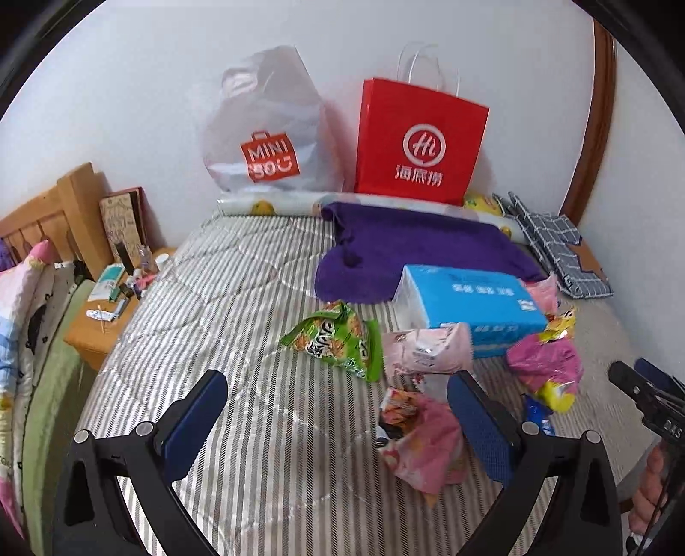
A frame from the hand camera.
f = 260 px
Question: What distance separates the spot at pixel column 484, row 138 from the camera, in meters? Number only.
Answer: 0.482

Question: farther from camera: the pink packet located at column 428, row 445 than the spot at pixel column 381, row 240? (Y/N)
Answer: N.

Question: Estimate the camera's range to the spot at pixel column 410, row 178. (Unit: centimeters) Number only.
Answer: 46.9

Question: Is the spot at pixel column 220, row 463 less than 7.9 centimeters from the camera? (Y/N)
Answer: N.

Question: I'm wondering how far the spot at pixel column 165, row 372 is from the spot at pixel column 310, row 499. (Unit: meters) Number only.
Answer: 0.170

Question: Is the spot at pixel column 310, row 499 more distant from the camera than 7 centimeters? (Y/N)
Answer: Y.

